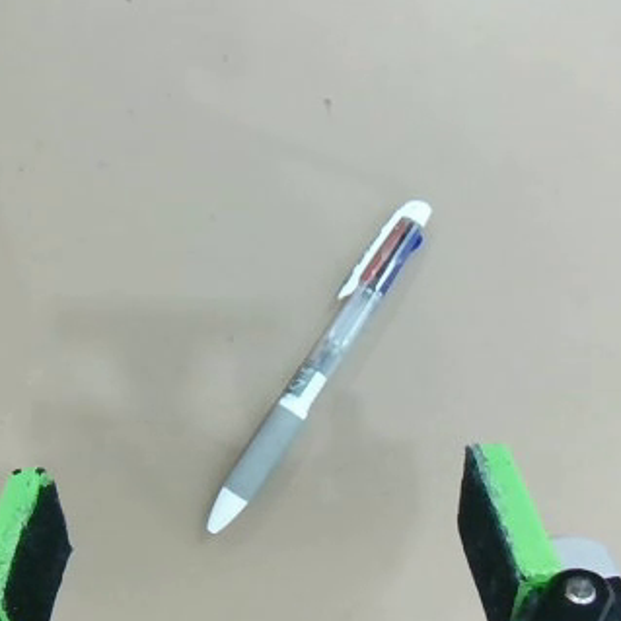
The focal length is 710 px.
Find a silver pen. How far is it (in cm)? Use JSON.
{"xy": [372, 277], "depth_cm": 25.1}
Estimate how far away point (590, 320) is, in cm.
26.9
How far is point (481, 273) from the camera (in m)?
0.264
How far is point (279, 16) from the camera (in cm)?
26.2
